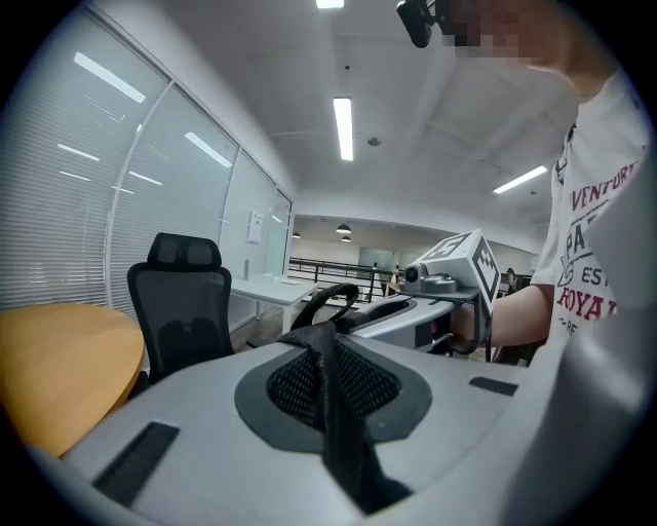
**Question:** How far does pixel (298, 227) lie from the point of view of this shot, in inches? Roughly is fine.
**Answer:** Depth: 175 in.

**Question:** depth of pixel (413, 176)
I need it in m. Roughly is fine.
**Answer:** The depth is 2.94 m.

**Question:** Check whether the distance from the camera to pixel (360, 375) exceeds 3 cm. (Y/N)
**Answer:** Y.

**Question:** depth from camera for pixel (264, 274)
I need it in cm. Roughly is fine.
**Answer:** 211 cm or so.

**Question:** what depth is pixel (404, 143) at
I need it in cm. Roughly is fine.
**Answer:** Estimated at 238 cm.

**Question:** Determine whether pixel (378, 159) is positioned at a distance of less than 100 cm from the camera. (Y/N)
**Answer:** N.

